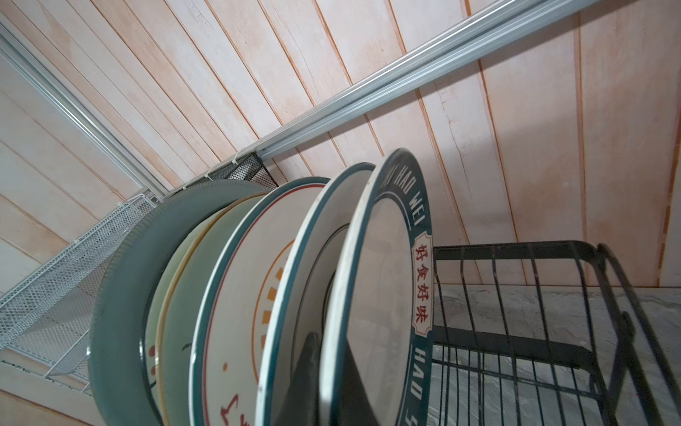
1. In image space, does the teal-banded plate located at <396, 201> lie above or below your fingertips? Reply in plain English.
The teal-banded plate located at <396, 201> appears above the fingertips in the photo.
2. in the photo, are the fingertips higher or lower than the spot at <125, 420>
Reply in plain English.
In the photo, the fingertips appear higher than the spot at <125, 420>.
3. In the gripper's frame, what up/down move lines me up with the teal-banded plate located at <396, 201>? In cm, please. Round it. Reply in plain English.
In the gripper's own frame, the vertical correction needed to align with the teal-banded plate located at <396, 201> is 3 cm up.
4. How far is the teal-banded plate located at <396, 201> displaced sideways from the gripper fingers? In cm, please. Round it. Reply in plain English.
With respect to the gripper tips, the lateral displacement of the teal-banded plate located at <396, 201> is 4 cm right.
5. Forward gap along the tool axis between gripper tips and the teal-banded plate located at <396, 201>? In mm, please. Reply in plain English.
Along where the gripper points, the separation between its tips and the teal-banded plate located at <396, 201> is 66 mm.
